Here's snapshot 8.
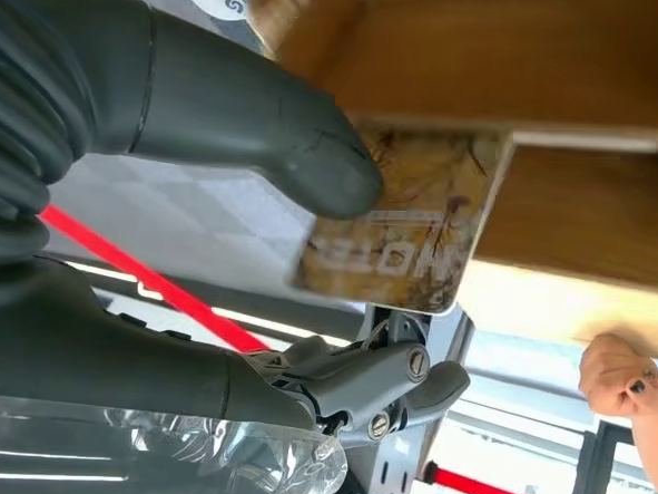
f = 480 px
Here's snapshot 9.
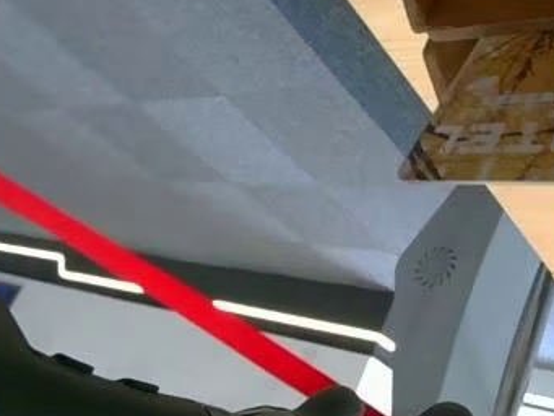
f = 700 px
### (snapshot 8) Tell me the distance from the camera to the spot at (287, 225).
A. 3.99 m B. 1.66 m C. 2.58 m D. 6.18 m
C.

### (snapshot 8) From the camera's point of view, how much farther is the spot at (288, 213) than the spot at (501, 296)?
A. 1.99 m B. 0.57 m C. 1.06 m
A.

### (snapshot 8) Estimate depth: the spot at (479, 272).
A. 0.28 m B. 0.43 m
B.

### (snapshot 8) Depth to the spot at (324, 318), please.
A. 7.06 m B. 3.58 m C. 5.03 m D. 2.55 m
B.

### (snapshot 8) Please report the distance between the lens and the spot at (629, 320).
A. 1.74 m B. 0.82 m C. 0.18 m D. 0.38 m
D.

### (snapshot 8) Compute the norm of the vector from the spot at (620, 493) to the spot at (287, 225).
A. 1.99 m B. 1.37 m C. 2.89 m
C.

